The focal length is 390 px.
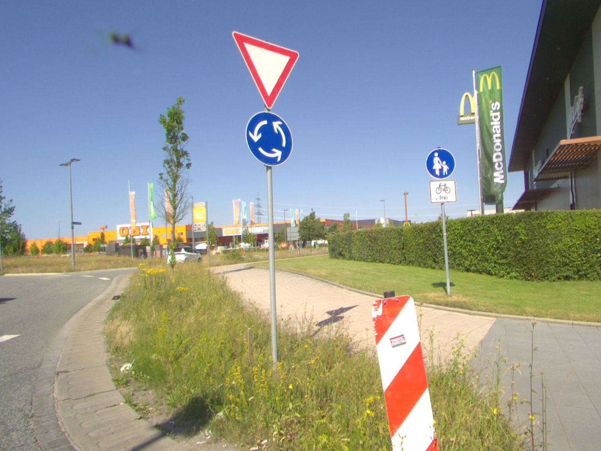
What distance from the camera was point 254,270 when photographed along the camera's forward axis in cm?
1774

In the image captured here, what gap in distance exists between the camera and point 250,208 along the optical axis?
78.8m

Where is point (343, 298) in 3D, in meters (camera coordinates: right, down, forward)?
(0.96, 1.55, 8.55)

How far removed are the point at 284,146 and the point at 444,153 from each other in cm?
439

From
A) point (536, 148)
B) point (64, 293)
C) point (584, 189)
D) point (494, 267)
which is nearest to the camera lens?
point (494, 267)

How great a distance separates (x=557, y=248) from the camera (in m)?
8.94

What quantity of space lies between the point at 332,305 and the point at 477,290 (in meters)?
3.38

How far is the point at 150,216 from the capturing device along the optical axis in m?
51.9

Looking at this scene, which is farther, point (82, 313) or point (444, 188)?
point (82, 313)

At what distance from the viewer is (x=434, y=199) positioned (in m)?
7.76

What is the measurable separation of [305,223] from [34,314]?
37.7 meters

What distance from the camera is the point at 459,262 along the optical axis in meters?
12.0

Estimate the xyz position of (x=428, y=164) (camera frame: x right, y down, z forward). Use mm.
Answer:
(2560, -1171, 7673)

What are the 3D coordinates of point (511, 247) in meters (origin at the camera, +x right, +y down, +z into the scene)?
(5.52, 0.56, 9.85)

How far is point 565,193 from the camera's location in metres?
21.1

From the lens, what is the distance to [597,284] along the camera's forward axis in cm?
811

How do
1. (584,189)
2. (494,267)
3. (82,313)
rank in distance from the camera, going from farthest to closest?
(584,189) > (494,267) > (82,313)

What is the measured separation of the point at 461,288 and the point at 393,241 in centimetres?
755

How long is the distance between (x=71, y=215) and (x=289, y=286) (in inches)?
865

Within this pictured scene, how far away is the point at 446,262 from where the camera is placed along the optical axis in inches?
506

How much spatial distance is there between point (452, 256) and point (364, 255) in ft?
23.5

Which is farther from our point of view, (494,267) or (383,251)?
(383,251)

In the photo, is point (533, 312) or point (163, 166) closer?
point (533, 312)
